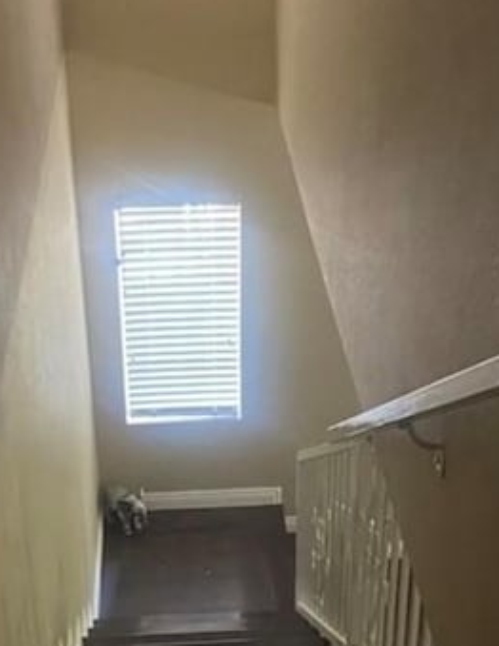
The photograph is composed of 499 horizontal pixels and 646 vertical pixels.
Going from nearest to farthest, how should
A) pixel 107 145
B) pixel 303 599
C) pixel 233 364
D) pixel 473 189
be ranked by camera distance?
pixel 473 189
pixel 303 599
pixel 107 145
pixel 233 364

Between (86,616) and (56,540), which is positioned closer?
(56,540)

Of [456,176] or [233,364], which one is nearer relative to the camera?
[456,176]

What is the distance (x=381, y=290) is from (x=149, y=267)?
11.3ft

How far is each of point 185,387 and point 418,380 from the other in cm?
425

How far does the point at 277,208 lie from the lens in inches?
227

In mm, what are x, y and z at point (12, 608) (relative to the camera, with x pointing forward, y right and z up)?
(2637, -666, -798)

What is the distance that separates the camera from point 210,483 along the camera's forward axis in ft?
21.8

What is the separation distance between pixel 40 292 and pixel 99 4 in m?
1.65

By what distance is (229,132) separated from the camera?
5.31 meters

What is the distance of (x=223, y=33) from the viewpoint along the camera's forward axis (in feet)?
16.1

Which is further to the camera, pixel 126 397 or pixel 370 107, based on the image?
pixel 126 397

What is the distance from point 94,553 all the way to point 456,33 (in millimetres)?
4309

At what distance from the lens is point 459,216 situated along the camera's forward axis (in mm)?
1924

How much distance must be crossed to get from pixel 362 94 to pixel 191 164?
2645 millimetres

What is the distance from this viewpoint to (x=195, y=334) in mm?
6245

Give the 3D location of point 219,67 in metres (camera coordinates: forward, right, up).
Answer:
(5.01, -0.15, 1.22)

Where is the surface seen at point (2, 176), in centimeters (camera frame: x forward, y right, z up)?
(288, -71, 41)

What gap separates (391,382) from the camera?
8.56 ft

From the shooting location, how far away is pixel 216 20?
489cm

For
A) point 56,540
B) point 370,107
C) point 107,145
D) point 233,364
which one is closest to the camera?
point 370,107

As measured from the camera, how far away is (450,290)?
201cm

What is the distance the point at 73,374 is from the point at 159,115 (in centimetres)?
141
